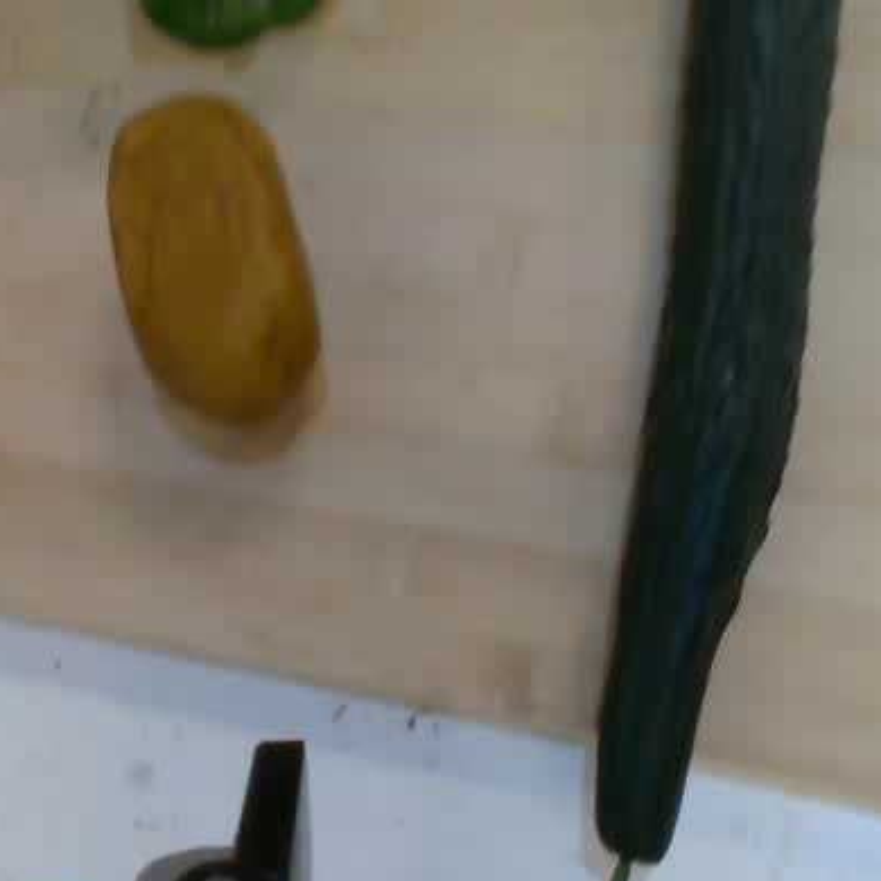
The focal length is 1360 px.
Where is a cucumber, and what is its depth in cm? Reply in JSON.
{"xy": [760, 55], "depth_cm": 35.2}
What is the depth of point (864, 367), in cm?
37.4
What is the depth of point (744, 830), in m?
0.35
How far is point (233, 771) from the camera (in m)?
0.39
